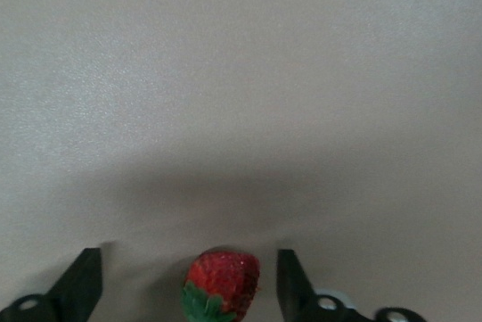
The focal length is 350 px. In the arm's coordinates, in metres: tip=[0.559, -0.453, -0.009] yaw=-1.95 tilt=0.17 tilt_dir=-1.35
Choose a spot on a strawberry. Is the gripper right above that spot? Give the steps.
Strawberry: pixel (221, 282)
Where the gripper would land: (189, 261)
Offset right in the picture ~ 0.012 m
Offset up in the picture ~ -0.002 m
Picture right, in the arm's axes = (cos(yaw), sin(yaw)) = (cos(-1.95), sin(-1.95)) = (-0.370, -0.929)
Picture up, in the arm's axes = (-sin(yaw), cos(yaw)) = (0.929, -0.370)
Move = offset right * picture right + offset up * picture up = 0.012 * (-0.370, -0.929) + (-0.002) * (0.929, -0.370) = (-0.006, -0.010) m
New position = tip + move = (0.559, -0.453) + (-0.006, -0.010) = (0.553, -0.463) m
Distance to move = sqrt((-0.006)**2 + (-0.010)**2) = 0.012 m
Lined up (within 0.02 m)? 0.012 < 0.02, so yes
